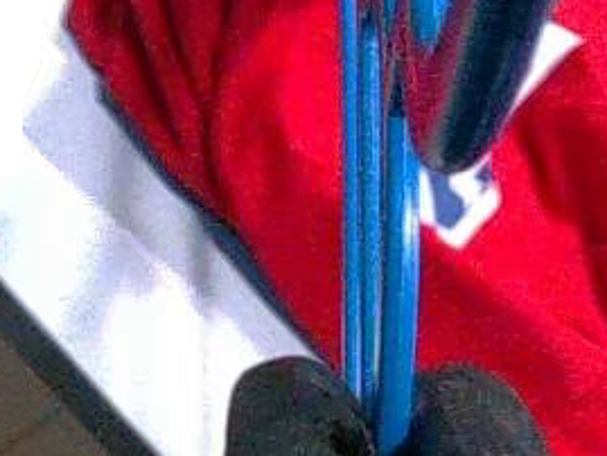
Can you tell how far pixel <80, 50> is from the camera, in millimetres? Format: JSON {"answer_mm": 284}
What's the range from the camera to pixel <80, 278>, in millimetres? Format: JSON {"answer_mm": 237}
does pixel <122, 41> exceed 120 mm in distance from the camera
Format: JSON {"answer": true}
Estimate, in the real 3D scene, the distance from pixel <80, 50> to pixel <80, 278>. (Unit: millimetres) Format: JSON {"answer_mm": 82}
hey which is further back, pixel <314, 450> or pixel <34, 30>
Format: JSON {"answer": "pixel <34, 30>"}
